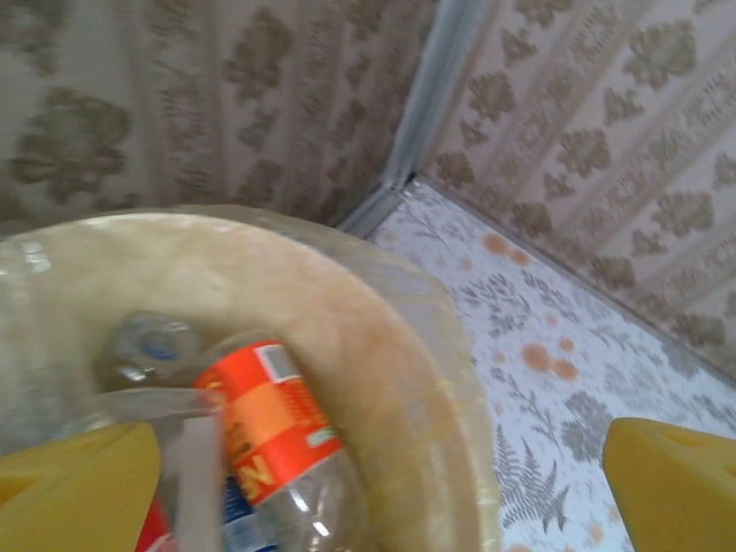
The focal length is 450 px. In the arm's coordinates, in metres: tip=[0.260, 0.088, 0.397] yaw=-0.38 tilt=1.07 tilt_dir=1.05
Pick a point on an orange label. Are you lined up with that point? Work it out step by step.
Orange label: pixel (280, 434)
Where the gripper would land if it went straight down: (302, 523)
Error right in the picture ≈ -0.017 m
Error up in the picture ≈ 0.040 m
Picture right, in the arm's axes = (cos(yaw), sin(yaw)) = (cos(-0.38), sin(-0.38)) = (0.929, -0.371)
Picture up, in the arm's axes = (-sin(yaw), cos(yaw)) = (0.371, 0.929)
Move = error right × picture right + error up × picture up = -0.017 × (0.929, -0.371) + 0.040 × (0.371, 0.929) = (-0.001, 0.043) m
New position = tip + move = (0.260, 0.088) + (-0.001, 0.043) = (0.259, 0.131) m
Distance to move = √((-0.001)² + 0.043²) = 0.043 m
Lined up (within 0.02 m)? 0.043 ≥ 0.02, so no
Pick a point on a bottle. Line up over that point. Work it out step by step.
Bottle: pixel (292, 466)
Where the gripper would land if it went straight down: (302, 523)
Error right in the picture ≈ -0.009 m
Error up in the picture ≈ 0.025 m
Picture right, in the arm's axes = (cos(yaw), sin(yaw)) = (cos(-0.38), sin(-0.38)) = (0.929, -0.371)
Picture up, in the arm's axes = (-sin(yaw), cos(yaw)) = (0.371, 0.929)
Move = error right × picture right + error up × picture up = -0.009 × (0.929, -0.371) + 0.025 × (0.371, 0.929) = (0.001, 0.027) m
New position = tip + move = (0.260, 0.088) + (0.001, 0.027) = (0.261, 0.115) m
Distance to move = √(0.001² + 0.027²) = 0.027 m
Lined up already (within 0.02 m)? 0.027 ≥ 0.02, so no
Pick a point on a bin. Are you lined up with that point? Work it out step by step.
Bin: pixel (372, 330)
Where the gripper would land if it went straight down: (302, 523)
Error right in the picture ≈ 0.025 m
Error up in the picture ≈ 0.084 m
Picture right, in the arm's axes = (cos(yaw), sin(yaw)) = (cos(-0.38), sin(-0.38)) = (0.929, -0.371)
Picture up, in the arm's axes = (-sin(yaw), cos(yaw)) = (0.371, 0.929)
Move = error right × picture right + error up × picture up = 0.025 × (0.929, -0.371) + 0.084 × (0.371, 0.929) = (0.054, 0.069) m
New position = tip + move = (0.260, 0.088) + (0.054, 0.069) = (0.314, 0.157) m
Distance to move = √(0.054² + 0.069²) = 0.088 m
Lined up (within 0.02 m)? 0.088 ≥ 0.02, so no
